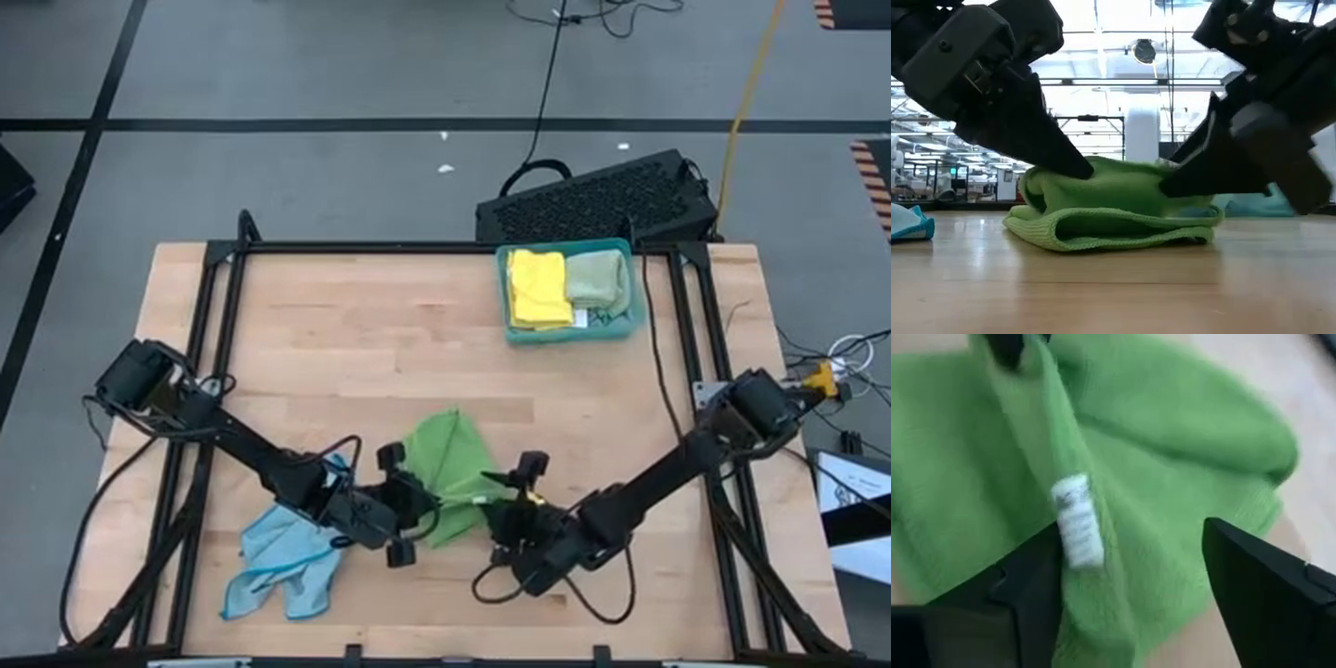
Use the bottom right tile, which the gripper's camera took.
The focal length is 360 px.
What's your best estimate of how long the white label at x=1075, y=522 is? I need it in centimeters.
2.4 cm
